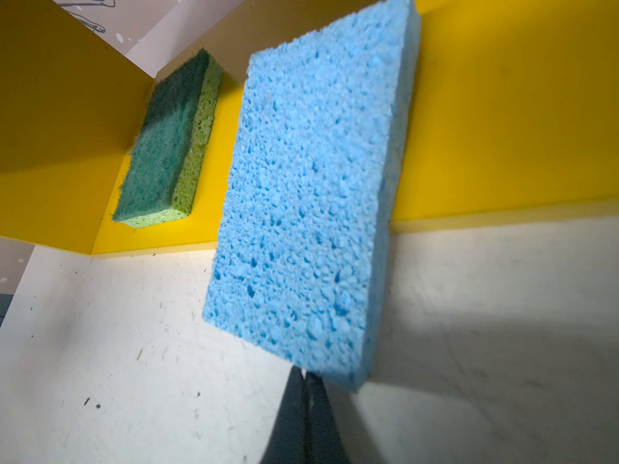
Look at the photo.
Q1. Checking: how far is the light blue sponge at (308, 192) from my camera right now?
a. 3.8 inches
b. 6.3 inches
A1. a.

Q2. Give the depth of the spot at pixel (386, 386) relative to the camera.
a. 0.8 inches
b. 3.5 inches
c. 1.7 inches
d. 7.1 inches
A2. b.

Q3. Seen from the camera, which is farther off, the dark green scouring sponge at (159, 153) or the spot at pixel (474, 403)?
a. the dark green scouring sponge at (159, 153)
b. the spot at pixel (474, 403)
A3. a.

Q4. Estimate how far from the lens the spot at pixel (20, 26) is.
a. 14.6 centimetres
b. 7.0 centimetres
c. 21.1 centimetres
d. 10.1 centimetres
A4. c.

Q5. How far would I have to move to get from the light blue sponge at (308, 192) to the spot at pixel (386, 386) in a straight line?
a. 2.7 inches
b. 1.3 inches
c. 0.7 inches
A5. a.

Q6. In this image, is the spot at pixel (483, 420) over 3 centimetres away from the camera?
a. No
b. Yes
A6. b.

